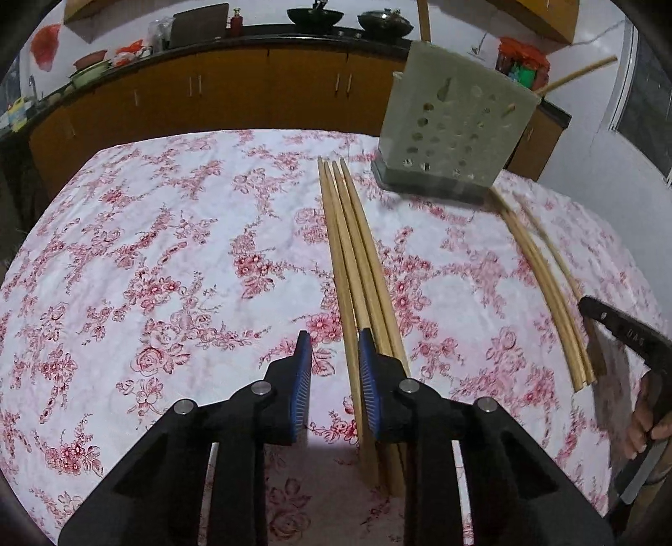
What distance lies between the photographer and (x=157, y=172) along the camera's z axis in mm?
218

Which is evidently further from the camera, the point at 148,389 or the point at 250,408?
the point at 148,389

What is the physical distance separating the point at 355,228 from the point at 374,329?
0.082 metres

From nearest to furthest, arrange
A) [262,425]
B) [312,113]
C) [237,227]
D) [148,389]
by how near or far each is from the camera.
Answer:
[262,425] → [148,389] → [237,227] → [312,113]

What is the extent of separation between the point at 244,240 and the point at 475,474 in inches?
7.05

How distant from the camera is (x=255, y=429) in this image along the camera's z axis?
0.197 feet

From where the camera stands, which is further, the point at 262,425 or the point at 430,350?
the point at 430,350

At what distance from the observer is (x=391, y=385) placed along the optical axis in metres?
0.080

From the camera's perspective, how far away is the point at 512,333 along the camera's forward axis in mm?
153

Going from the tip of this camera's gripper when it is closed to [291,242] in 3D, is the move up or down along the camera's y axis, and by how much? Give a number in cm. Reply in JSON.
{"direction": "up", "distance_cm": 5.6}

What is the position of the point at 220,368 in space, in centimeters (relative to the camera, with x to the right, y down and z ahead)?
(-5.9, 4.9, 11.7)

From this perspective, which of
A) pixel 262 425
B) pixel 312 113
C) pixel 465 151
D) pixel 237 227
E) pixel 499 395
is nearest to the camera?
pixel 262 425

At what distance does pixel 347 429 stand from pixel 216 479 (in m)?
0.080

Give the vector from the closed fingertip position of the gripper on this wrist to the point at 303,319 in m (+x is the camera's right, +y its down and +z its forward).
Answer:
(-0.017, -0.009, 0.012)

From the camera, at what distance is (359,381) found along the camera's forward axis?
125 millimetres

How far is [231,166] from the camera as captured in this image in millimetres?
232

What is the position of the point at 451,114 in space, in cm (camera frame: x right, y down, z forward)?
(9.8, -13.2, 17.2)

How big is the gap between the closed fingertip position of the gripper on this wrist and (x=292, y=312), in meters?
0.030

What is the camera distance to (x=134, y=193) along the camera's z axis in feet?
0.636

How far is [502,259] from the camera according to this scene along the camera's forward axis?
20.2 cm

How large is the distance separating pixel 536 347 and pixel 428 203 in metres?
0.165

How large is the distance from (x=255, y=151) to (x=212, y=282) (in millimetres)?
178

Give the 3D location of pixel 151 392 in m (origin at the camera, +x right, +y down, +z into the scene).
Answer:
(-0.096, 0.063, 0.100)

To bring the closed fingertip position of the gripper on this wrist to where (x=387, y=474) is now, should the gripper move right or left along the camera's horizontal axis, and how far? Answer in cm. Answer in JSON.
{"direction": "right", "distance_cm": 2.5}

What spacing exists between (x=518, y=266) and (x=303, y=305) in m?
0.199

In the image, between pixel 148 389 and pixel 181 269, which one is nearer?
pixel 148 389

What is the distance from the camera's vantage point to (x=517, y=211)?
0.270 meters
